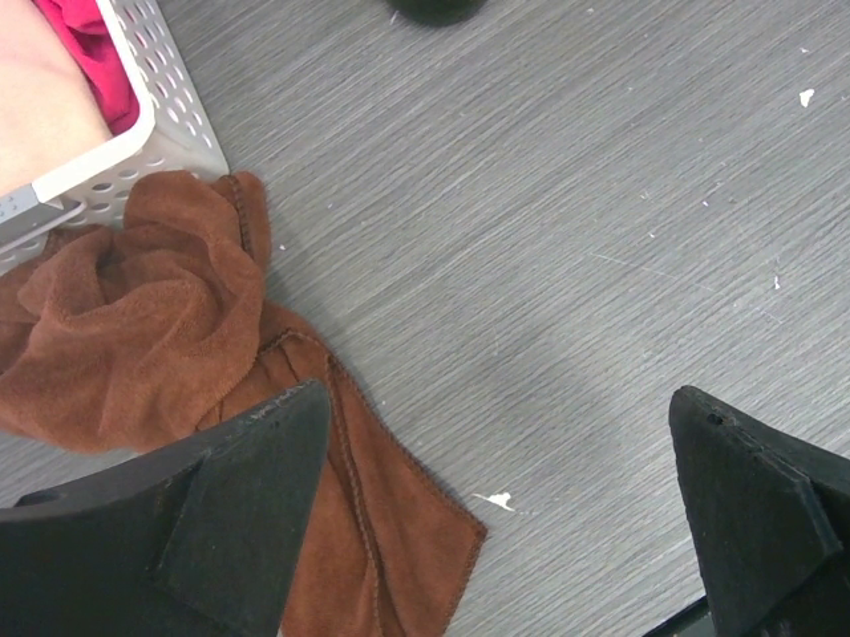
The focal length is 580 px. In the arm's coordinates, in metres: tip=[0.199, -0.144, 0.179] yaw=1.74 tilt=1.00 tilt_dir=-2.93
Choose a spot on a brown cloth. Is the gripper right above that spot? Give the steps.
Brown cloth: pixel (133, 341)
Where the gripper would land: (522, 393)
Error right in the image ≈ -0.178 m
Error up in the image ≈ 0.023 m
Image right, in the arm's axes = (cos(yaw), sin(yaw)) = (cos(1.74), sin(1.74)) = (-0.168, 0.986)
Image up, in the arm's axes = (-sin(yaw), cos(yaw)) = (-0.986, -0.168)
Move = error right · image right + error up · image up = -0.178 · (-0.168, 0.986) + 0.023 · (-0.986, -0.168) = (0.007, -0.179) m
New position = tip + move = (0.199, -0.144) + (0.007, -0.179) = (0.206, -0.323) m
Distance to move = √(0.007² + (-0.179)²) = 0.179 m
Lined up (within 0.02 m)? 0.179 ≥ 0.02, so no
